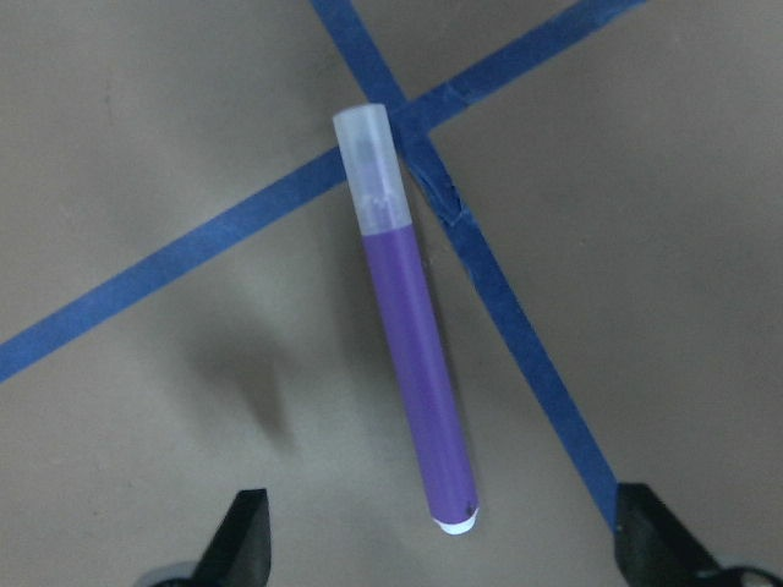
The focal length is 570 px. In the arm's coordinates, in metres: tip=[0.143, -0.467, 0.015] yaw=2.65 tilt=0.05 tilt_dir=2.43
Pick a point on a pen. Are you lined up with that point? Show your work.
Pen: pixel (362, 129)
Spot straight below the gripper: (432, 475)
Error right in the picture ≈ -0.018 m
Error up in the picture ≈ 0.104 m
Picture right, in the arm's axes = (cos(yaw), sin(yaw)) = (cos(2.65), sin(2.65)) = (-0.882, 0.472)
Picture up, in the arm's axes = (-sin(yaw), cos(yaw)) = (-0.472, -0.882)
Move = error right * picture right + error up * picture up = -0.018 * (-0.882, 0.472) + 0.104 * (-0.472, -0.882) = (-0.033, -0.100) m
New position = tip + move = (0.143, -0.467) + (-0.033, -0.100) = (0.110, -0.567) m
Length of the move = sqrt((-0.033)^2 + (-0.100)^2) = 0.105 m
Lined up (within 0.02 m)? 0.105 >= 0.02, so no
